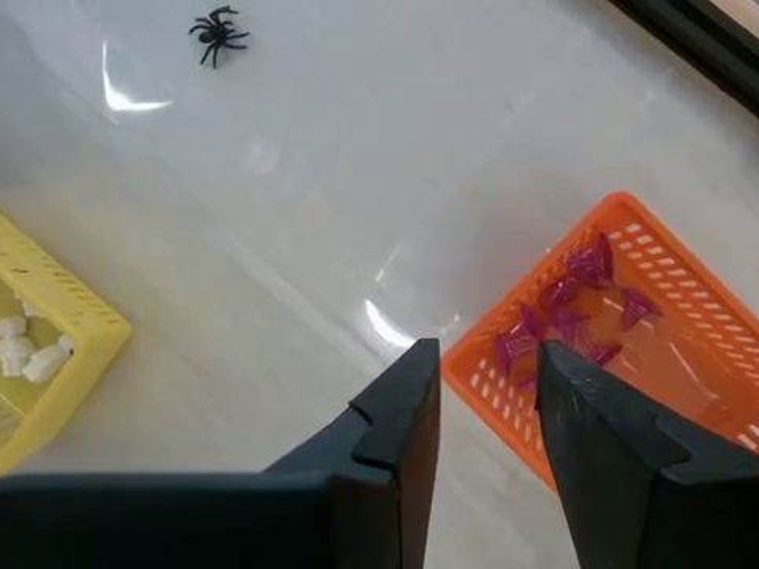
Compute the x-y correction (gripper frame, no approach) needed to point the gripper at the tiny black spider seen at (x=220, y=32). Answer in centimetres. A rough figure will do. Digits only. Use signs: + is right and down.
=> (-14, -9)
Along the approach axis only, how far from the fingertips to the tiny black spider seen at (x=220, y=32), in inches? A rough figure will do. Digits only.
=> 9
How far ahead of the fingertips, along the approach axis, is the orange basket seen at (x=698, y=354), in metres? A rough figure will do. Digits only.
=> 0.14
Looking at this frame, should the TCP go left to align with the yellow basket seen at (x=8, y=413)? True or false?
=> true
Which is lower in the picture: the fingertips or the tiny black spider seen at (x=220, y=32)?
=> the fingertips
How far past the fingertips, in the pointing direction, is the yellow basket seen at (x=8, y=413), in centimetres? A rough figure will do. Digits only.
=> 16
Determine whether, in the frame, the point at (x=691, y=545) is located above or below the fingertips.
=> below
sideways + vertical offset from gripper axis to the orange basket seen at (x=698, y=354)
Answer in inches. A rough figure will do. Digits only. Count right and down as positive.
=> (+5, +3)
